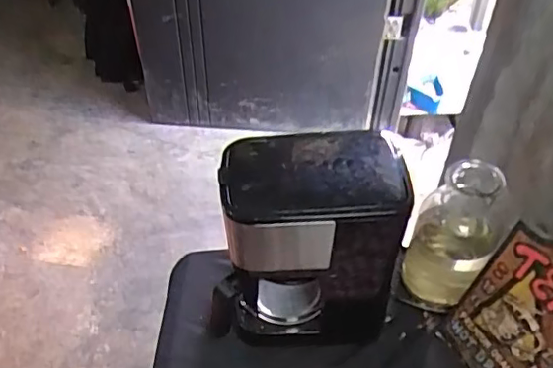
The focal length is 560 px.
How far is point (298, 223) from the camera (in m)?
0.628
